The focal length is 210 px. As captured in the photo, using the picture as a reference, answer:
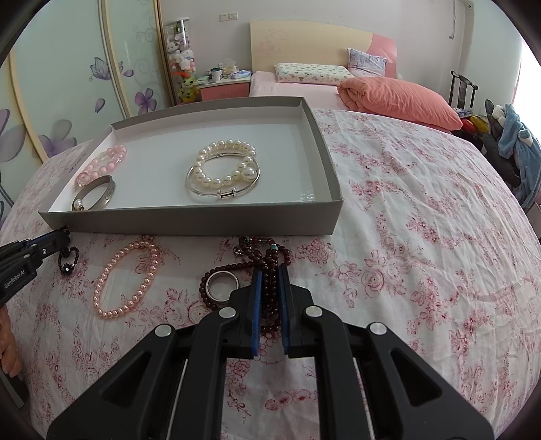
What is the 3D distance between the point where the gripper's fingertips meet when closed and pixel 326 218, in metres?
0.05

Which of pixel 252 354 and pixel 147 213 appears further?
pixel 147 213

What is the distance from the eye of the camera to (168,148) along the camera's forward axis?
233 mm

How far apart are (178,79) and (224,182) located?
6.892 feet

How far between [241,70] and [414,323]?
2116 mm

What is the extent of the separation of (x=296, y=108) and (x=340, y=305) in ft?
0.82

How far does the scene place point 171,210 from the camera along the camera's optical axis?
0.12 m

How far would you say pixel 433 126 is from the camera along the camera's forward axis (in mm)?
809

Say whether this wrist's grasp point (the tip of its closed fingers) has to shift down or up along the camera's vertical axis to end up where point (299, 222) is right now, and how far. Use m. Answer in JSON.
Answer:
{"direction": "up", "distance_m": 0.035}

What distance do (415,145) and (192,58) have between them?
6.768 feet

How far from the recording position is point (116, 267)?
0.13 meters

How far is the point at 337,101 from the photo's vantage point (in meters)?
1.13

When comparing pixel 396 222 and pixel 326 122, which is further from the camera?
pixel 326 122

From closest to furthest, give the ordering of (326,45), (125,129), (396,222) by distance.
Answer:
(396,222)
(125,129)
(326,45)

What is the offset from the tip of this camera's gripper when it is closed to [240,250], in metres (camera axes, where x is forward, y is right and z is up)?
(0.011, -0.021, 0.015)

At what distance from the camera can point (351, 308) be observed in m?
0.11

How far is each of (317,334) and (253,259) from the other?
7.3 cm

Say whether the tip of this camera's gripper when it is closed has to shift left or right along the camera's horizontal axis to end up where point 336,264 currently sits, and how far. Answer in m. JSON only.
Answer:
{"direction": "right", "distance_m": 0.043}

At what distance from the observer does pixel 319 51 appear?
1.45 meters

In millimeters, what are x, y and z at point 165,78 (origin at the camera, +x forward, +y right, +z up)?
(1560, -1058, 1438)

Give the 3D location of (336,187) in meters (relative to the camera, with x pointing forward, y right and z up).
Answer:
(0.132, 0.044, 0.022)

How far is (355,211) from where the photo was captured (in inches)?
6.37

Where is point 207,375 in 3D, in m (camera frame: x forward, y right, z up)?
(0.045, -0.018, -0.044)

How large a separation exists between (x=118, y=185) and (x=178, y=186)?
88 millimetres

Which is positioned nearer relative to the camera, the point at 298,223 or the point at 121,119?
the point at 298,223

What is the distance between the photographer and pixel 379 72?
4.727 feet

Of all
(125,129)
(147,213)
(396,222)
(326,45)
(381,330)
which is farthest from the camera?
(326,45)
